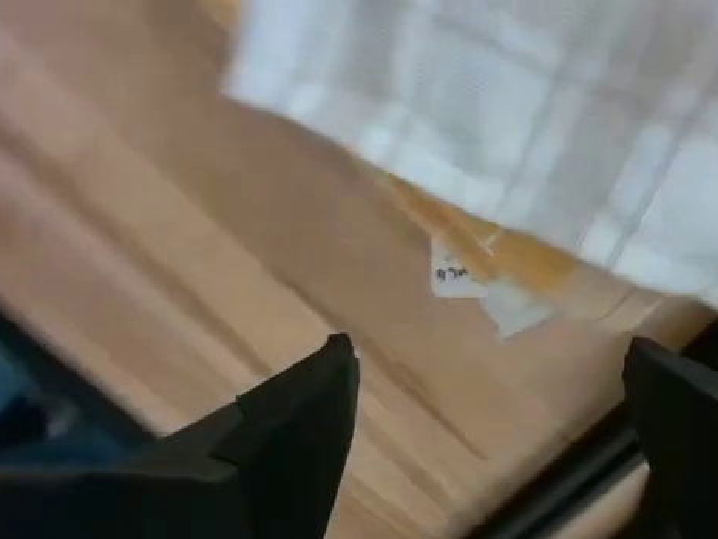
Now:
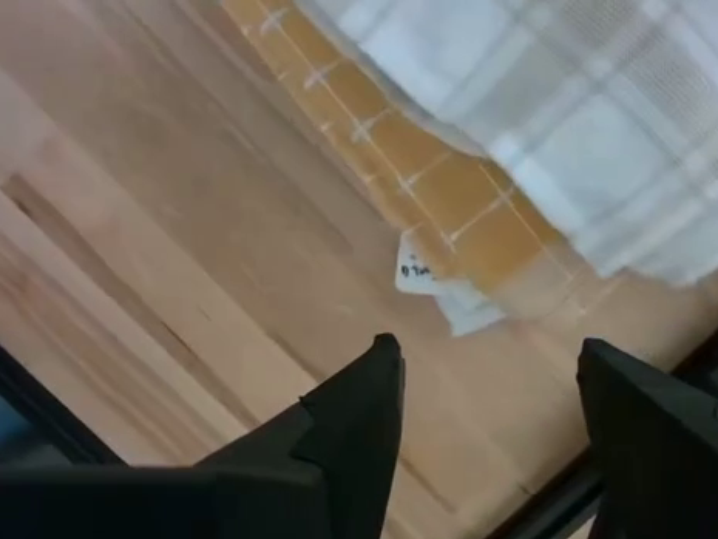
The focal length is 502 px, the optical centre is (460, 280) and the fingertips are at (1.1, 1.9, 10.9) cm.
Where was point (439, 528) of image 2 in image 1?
[468, 474]
